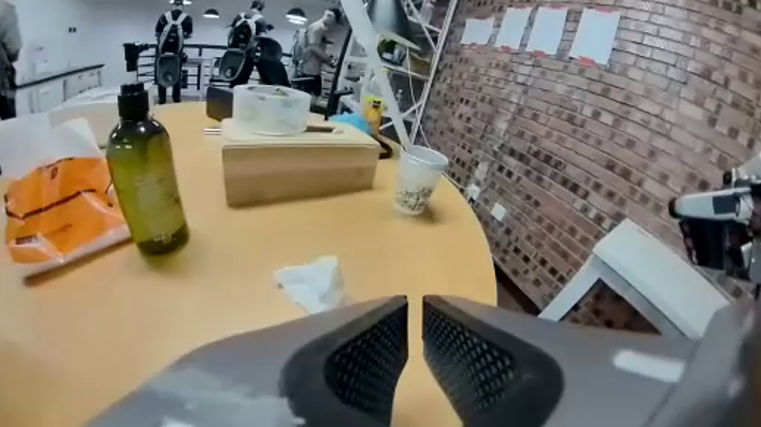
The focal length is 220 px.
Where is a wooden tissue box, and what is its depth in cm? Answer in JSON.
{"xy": [298, 163], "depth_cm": 28.7}
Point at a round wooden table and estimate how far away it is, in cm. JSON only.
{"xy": [224, 301], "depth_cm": 14.4}
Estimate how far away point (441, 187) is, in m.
0.496
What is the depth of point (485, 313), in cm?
8.6
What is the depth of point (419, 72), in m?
1.875
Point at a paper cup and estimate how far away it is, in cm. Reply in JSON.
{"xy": [417, 179], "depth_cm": 32.2}
